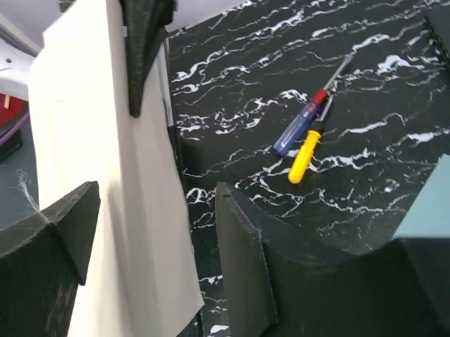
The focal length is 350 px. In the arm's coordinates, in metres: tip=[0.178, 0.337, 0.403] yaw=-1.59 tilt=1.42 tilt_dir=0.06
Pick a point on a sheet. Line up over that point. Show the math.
Sheet: pixel (105, 151)
Going straight down, the gripper lands at: (301, 293)
Gap right in the image: about -0.021 m
Gap up in the image: about 0.020 m
Image right, in the arm's axes = (cos(yaw), sin(yaw)) = (cos(-1.59), sin(-1.59)) = (-0.019, -1.000)
Image up, in the arm's axes = (-sin(yaw), cos(yaw)) = (1.000, -0.019)
Move = gap right * image right + gap up * image up = -0.021 * (-0.019, -1.000) + 0.020 * (1.000, -0.019) = (0.020, 0.021) m
New position = tip + move = (0.178, 0.337) + (0.020, 0.021) = (0.198, 0.358) m
Distance to move = sqrt(0.020^2 + 0.021^2) = 0.029 m
Lined up before the move (within 0.02 m)? 0.029 >= 0.02, so no
